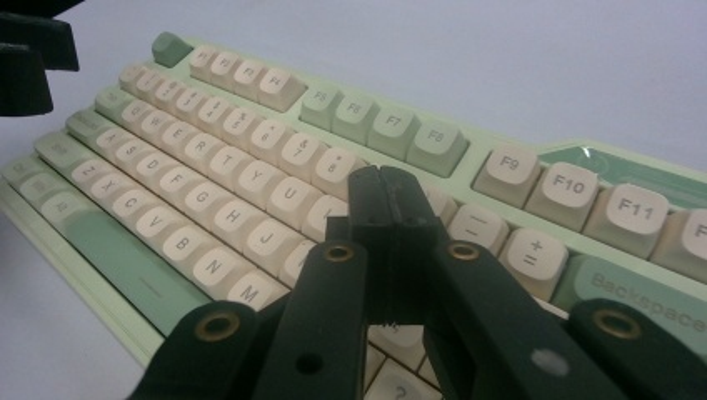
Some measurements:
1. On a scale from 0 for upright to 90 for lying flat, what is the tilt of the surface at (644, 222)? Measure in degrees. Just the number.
74
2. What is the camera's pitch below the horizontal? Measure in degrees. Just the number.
53
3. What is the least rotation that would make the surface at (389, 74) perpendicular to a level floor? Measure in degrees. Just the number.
90
